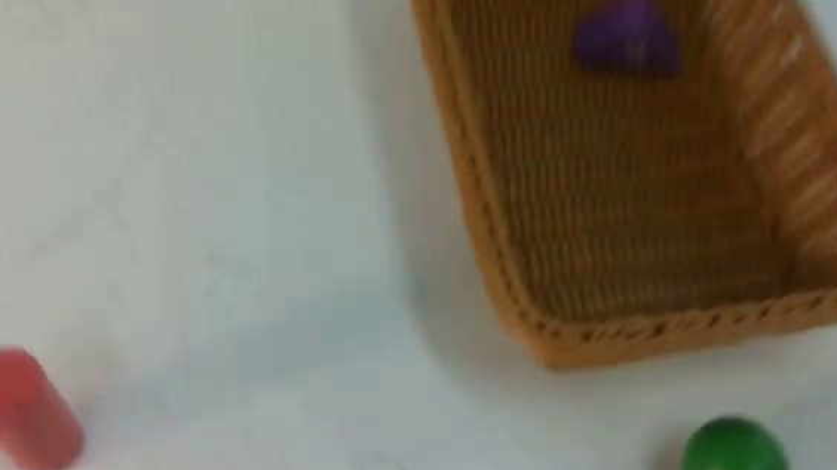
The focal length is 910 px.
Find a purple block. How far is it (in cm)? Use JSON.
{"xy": [628, 36], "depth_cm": 50.1}
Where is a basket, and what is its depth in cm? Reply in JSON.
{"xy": [717, 205], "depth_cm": 47.8}
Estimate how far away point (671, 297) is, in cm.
44.9
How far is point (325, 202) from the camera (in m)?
0.46
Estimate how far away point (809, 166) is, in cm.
45.8
